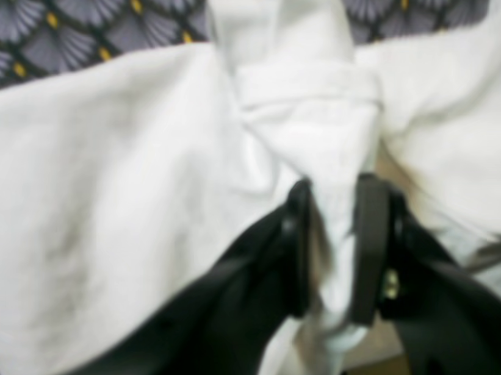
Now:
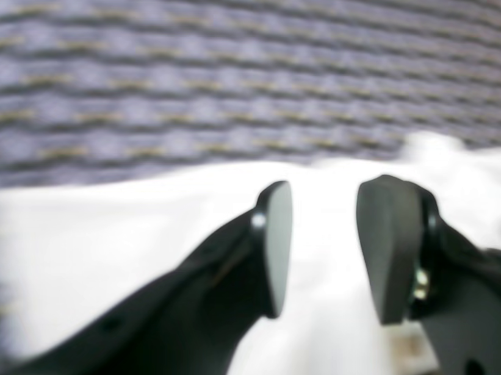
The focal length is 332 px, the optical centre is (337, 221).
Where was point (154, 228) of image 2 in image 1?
[120, 151]
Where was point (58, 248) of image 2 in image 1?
[23, 181]
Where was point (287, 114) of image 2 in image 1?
out of view
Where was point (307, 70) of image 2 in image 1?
out of view
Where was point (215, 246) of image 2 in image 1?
on the gripper
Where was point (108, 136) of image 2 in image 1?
[51, 41]
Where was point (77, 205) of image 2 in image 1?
[31, 130]
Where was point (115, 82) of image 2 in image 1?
out of view
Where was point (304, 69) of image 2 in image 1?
out of view
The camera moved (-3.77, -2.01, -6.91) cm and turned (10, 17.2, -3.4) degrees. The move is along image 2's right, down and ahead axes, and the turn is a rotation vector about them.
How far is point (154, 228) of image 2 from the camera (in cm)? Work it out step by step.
Match in image 1: (120, 151)
Lens distortion: small
Without the rotation = (120, 151) rotated by (-10, -17.2, 3.4) degrees = (-48, 179)
Shift in x = -48 − 154 = -202 px
Pixels from centre = -48 − 337 = -385 px
Depth = (focal length × move right − pixels from centre × move ahead) / shift = (332 × (-3.77) − (-385) × (-6.91)) / (-202) = (-1251.64 − 2660.35) / (-202) = -3911.99 / (-202) = 19.4 cm
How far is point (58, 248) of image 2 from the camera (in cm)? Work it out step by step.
Match in image 1: (23, 181)
Lens distortion: small
Without the rotation = (23, 181) rotated by (-10, -17.2, 3.4) degrees = (-240, 204)
Shift in x = -240 − 58 = -298 px
Pixels from centre = -240 − 337 = -577 px
Depth = (focal length × move right − pixels from centre × move ahead) / shift = (332 × (-3.77) − (-577) × (-6.91)) / (-298) = (-1251.64 − 3987.07) / (-298) = -5238.71 / (-298) = 17.6 cm
